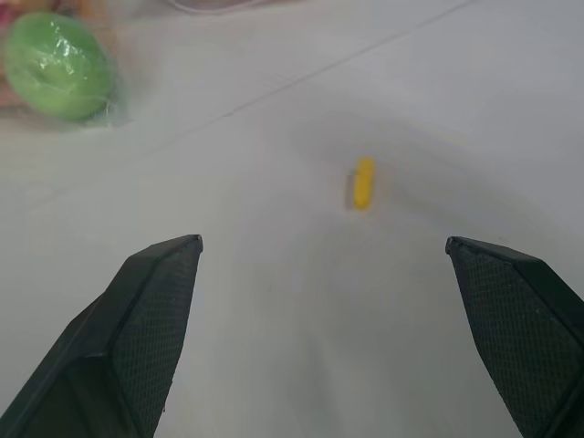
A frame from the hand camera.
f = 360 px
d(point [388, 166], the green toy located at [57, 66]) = 237 millimeters.
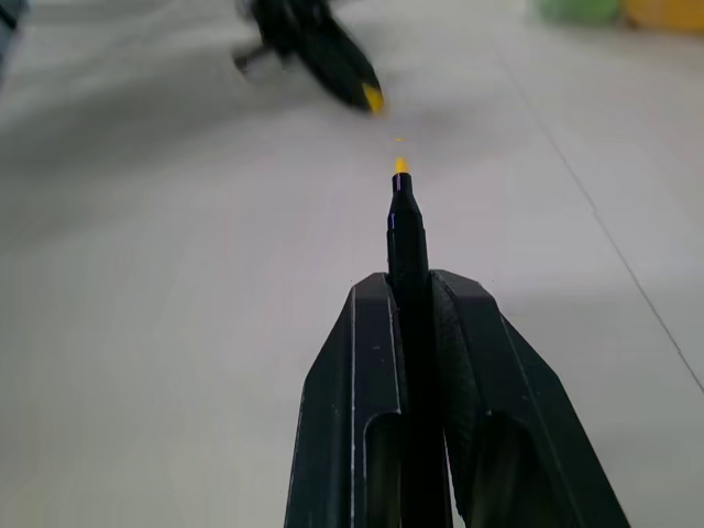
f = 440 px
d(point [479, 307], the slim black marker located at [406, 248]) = 28 millimeters.
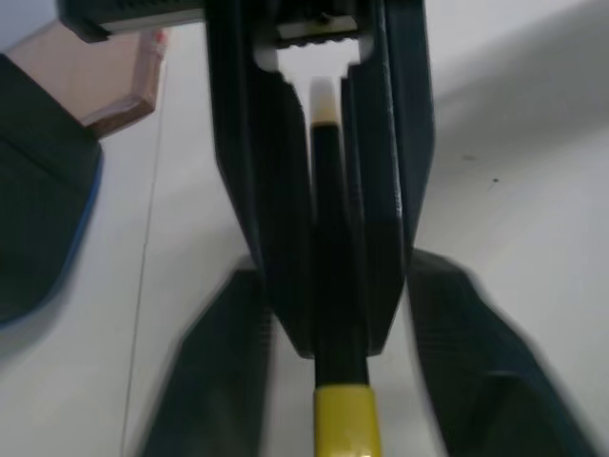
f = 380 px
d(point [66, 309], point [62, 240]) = 50 millimeters.
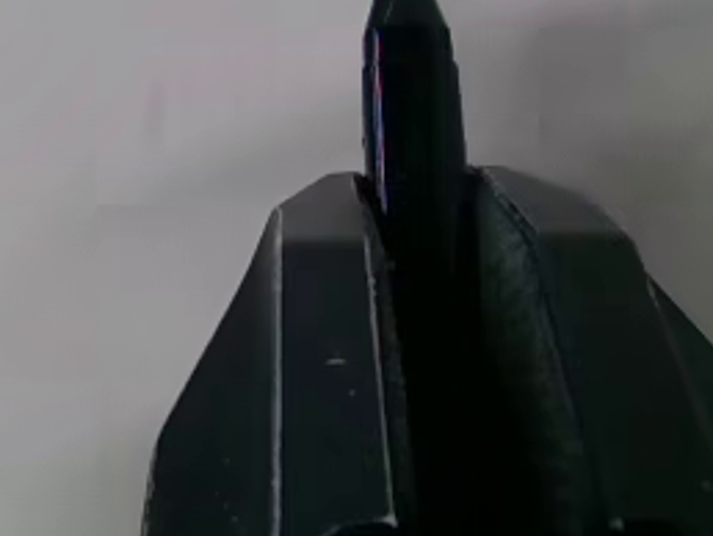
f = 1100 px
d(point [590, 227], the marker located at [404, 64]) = 27 millimeters.
